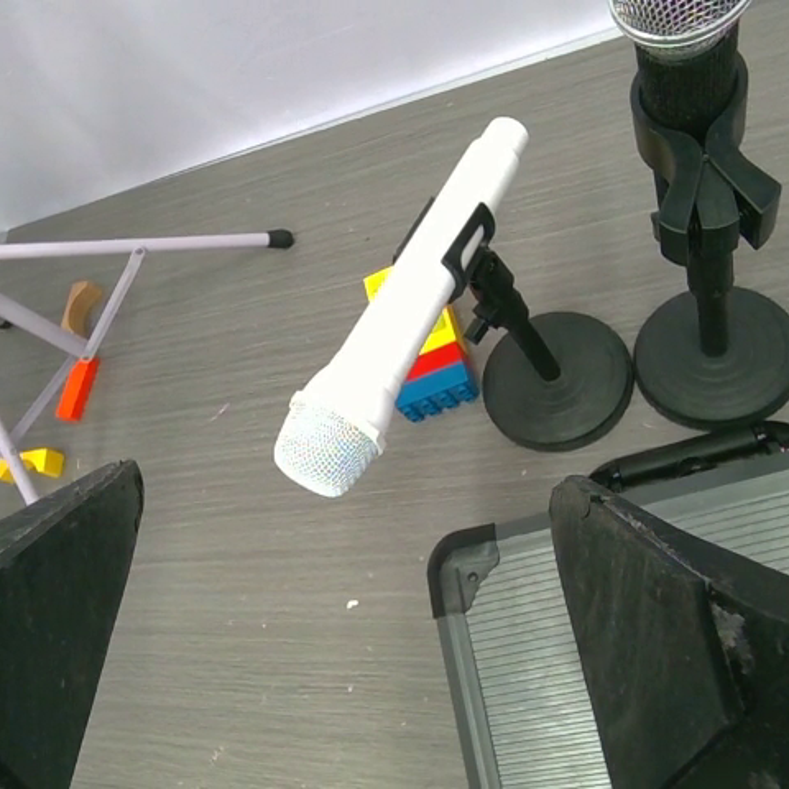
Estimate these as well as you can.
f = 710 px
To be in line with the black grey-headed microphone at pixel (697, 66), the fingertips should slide fourteen centimetres to the right.
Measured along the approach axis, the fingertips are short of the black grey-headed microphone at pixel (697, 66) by nineteen centimetres.
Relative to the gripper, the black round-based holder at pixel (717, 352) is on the right.
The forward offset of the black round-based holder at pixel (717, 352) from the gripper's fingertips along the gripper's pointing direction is twenty-five centimetres.
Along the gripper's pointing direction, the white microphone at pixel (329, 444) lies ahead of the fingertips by eleven centimetres.
